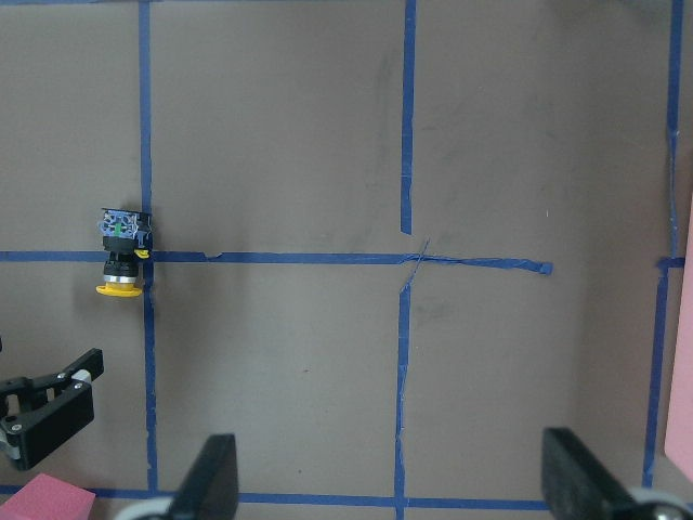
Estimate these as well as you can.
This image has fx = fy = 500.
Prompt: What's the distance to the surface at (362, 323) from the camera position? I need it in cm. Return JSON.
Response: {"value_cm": 47.3}

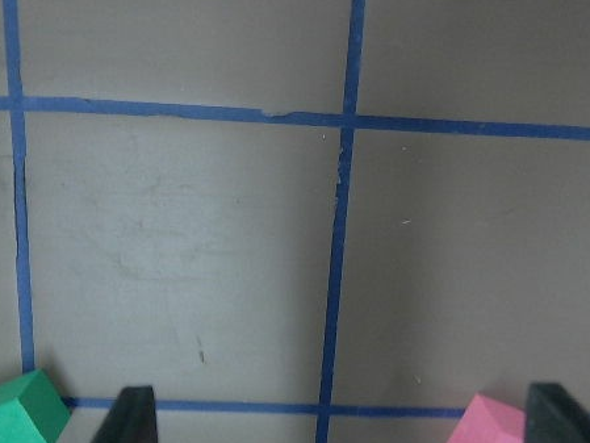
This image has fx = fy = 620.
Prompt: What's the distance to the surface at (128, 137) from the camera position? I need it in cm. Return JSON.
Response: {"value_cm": 44.7}

